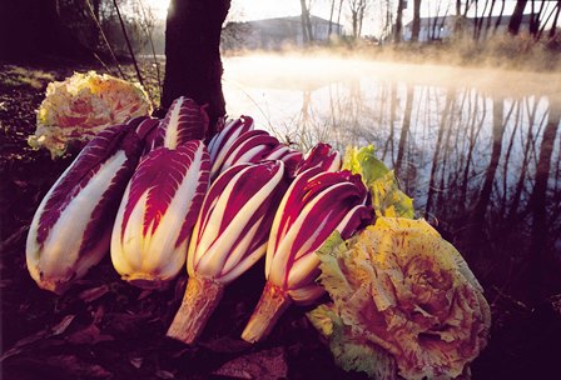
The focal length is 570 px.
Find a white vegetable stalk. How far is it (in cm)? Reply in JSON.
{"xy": [227, 239], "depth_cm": 61.9}
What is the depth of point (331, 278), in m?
0.594
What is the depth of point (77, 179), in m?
0.680
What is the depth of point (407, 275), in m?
0.597
